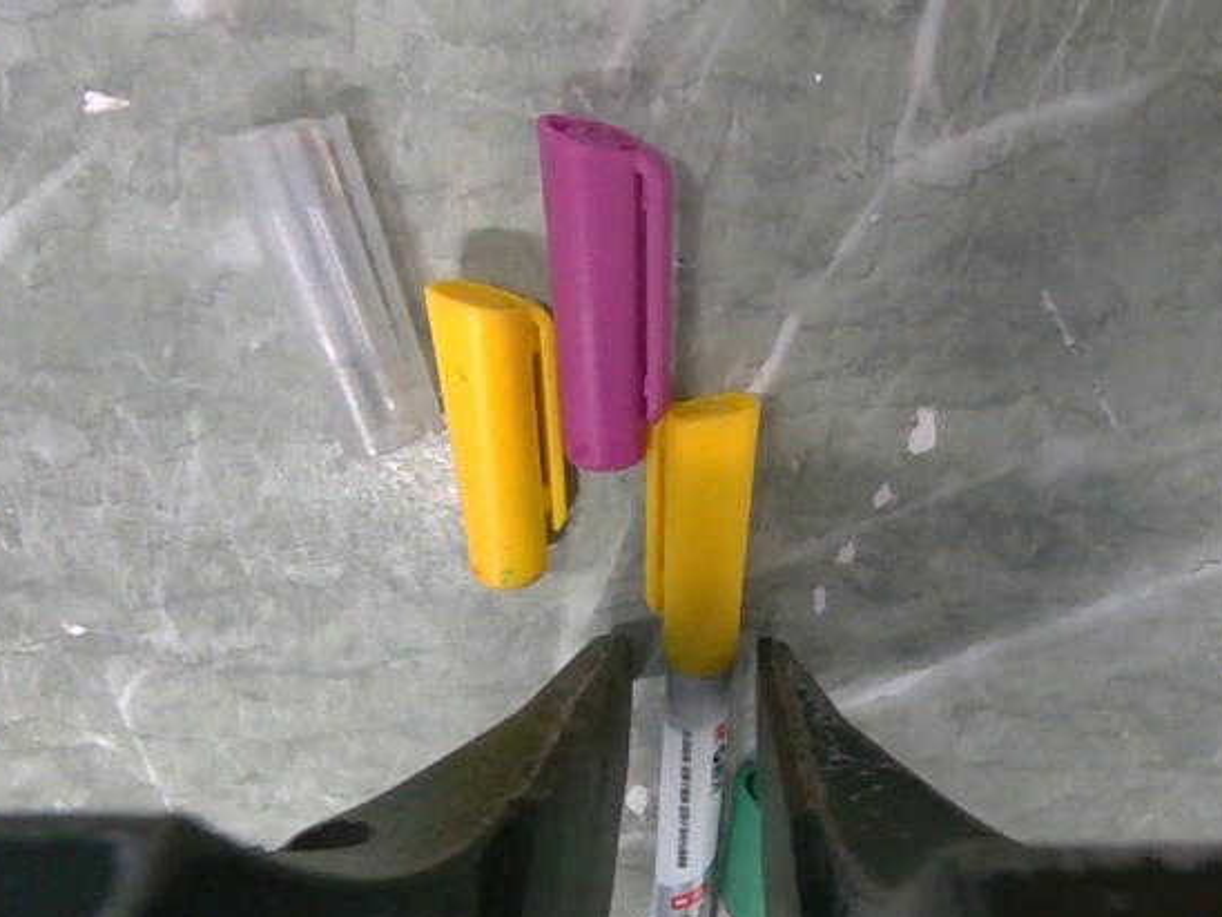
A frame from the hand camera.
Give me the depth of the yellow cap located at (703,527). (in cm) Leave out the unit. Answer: 12.9
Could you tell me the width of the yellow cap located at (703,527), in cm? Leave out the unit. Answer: 1.4
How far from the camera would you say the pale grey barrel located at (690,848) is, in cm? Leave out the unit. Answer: 16.0
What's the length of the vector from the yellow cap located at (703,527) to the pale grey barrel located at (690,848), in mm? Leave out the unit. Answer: 62
